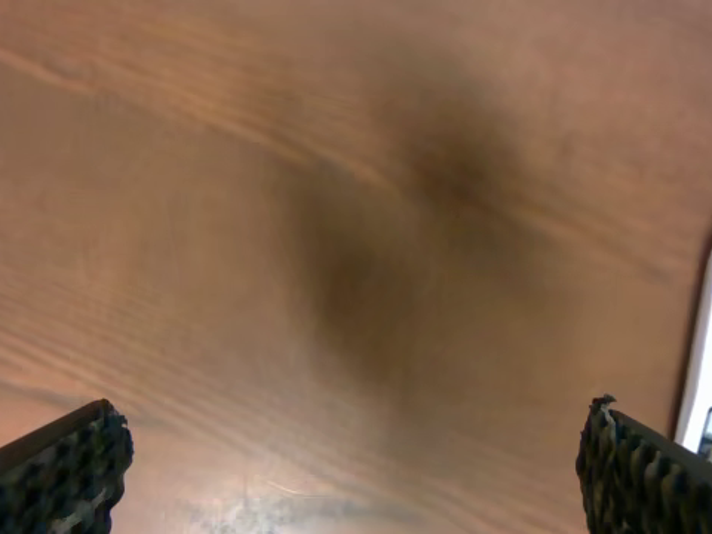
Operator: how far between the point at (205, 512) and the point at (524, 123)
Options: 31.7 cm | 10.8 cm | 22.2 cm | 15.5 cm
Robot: 31.7 cm
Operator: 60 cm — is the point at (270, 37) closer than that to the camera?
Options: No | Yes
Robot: Yes
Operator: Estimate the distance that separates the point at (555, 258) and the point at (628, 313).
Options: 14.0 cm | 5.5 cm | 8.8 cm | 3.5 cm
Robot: 5.5 cm
